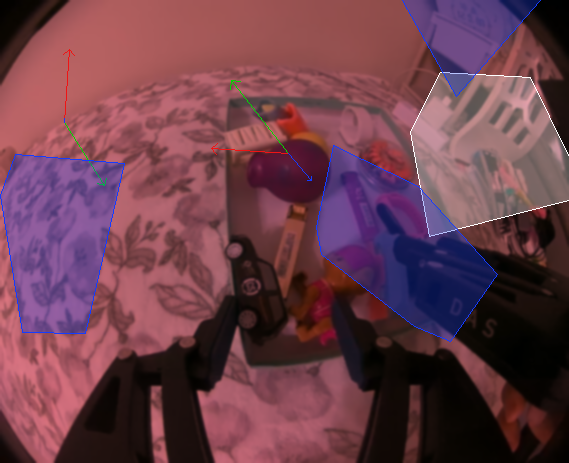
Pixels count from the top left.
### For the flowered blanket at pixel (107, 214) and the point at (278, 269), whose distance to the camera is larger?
the flowered blanket at pixel (107, 214)

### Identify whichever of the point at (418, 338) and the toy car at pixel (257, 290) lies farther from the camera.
the point at (418, 338)

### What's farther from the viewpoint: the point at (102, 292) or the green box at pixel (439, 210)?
the green box at pixel (439, 210)

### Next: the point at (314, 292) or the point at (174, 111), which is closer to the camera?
the point at (314, 292)

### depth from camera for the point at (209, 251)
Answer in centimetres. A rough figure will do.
18cm

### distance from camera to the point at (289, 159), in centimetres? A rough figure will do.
16cm

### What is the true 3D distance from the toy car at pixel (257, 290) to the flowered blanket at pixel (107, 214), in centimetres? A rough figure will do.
20cm

